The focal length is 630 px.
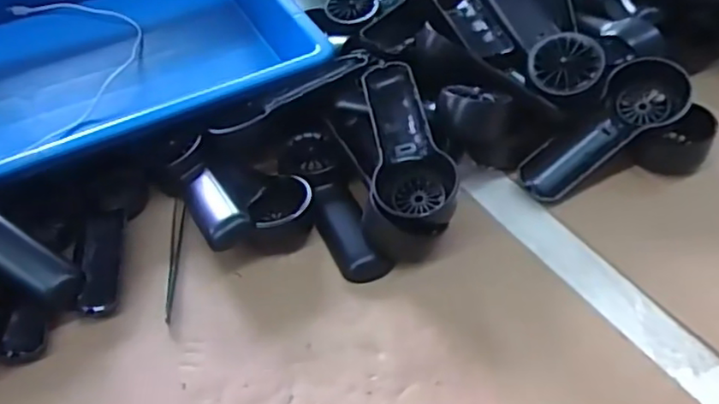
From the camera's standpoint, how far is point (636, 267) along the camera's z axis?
49.6 centimetres

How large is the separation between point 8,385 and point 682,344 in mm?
464

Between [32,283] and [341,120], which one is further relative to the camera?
[341,120]

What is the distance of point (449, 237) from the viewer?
0.510 metres

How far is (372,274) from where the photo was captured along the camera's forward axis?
484 mm

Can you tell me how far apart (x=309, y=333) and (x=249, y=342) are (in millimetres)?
43

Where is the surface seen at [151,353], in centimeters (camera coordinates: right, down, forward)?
(-15.0, 10.9, 43.7)

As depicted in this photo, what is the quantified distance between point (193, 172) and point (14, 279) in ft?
0.536

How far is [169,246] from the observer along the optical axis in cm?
49.8

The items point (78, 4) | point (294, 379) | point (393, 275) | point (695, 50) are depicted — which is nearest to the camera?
point (294, 379)

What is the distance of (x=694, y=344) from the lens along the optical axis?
17.71 inches

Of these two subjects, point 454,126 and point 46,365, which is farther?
point 454,126

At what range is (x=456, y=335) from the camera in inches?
17.80

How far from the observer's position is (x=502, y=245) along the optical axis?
1.660ft

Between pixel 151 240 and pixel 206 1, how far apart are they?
1.203 feet

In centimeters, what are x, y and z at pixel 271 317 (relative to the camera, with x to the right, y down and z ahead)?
(-6.6, 8.5, 45.8)

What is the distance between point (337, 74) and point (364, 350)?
246mm

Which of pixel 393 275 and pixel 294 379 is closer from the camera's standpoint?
pixel 294 379

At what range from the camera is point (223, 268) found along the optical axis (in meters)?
0.489

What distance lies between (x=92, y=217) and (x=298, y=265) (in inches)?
6.96

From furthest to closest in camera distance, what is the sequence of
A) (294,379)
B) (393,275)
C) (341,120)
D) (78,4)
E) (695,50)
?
(78,4)
(695,50)
(341,120)
(393,275)
(294,379)

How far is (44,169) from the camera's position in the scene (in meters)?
0.483

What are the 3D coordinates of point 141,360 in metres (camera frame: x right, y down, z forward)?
(-0.156, 0.113, 0.435)
